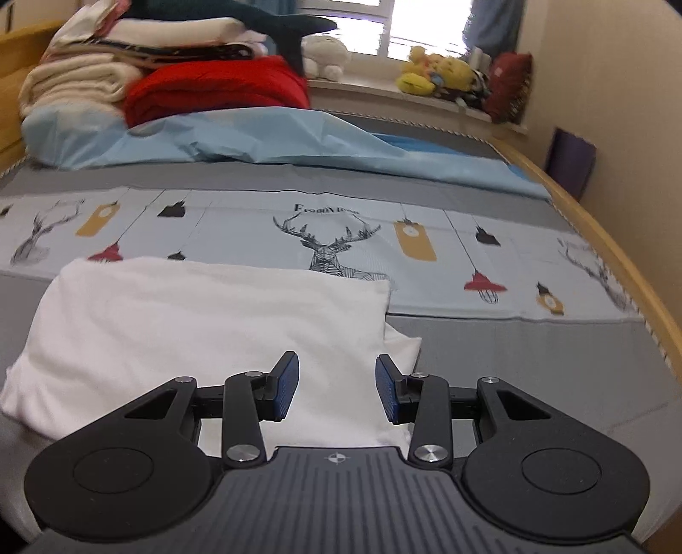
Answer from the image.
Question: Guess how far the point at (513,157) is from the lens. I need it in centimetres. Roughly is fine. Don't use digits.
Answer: one hundred seven centimetres

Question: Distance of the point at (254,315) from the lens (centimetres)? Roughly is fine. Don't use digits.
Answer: thirty-seven centimetres

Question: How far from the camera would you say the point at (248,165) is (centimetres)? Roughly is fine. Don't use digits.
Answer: seventy-two centimetres

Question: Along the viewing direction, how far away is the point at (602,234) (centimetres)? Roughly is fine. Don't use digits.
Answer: sixty-three centimetres

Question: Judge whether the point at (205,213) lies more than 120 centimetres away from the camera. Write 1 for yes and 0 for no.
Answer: 0

